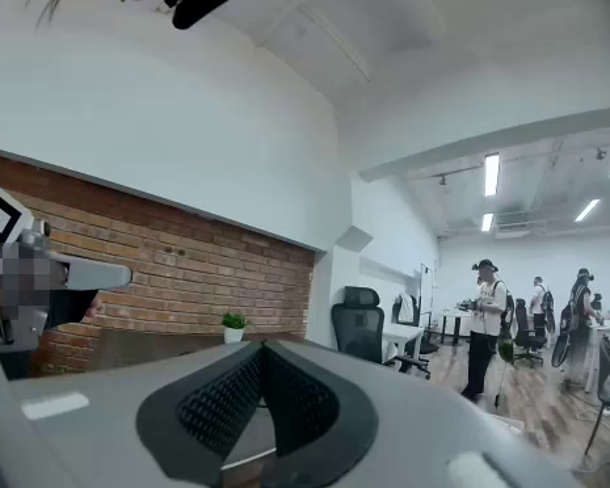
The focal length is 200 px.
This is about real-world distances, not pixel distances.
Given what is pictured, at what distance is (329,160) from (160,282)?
1.655 m

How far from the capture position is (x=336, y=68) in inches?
63.08

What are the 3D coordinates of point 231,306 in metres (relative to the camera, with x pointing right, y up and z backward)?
(-0.430, -0.379, -1.096)

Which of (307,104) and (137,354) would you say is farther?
(307,104)

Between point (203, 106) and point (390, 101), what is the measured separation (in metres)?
1.596

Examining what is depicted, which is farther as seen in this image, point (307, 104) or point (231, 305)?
point (307, 104)

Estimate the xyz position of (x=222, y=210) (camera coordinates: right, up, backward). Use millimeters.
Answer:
(-427, 178, -960)

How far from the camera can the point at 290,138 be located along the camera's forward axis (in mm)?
1407

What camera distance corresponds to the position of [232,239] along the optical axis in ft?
3.743

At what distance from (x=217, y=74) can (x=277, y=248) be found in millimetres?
1285

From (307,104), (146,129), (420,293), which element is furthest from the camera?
(420,293)

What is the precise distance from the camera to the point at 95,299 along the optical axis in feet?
0.485

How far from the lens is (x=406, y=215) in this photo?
132.34 inches

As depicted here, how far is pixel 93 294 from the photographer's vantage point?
14.5 cm

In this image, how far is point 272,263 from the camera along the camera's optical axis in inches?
53.30

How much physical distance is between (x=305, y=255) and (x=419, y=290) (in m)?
2.886

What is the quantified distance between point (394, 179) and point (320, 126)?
190.2 centimetres

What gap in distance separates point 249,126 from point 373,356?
1.891 meters

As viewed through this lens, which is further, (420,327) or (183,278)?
(420,327)

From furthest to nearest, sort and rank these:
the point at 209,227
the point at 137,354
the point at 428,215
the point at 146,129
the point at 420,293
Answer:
1. the point at 428,215
2. the point at 420,293
3. the point at 209,227
4. the point at 146,129
5. the point at 137,354

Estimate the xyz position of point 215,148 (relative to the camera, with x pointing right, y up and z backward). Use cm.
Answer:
(-47.4, 53.1, -94.8)

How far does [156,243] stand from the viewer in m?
0.811

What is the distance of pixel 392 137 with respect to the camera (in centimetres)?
151.0
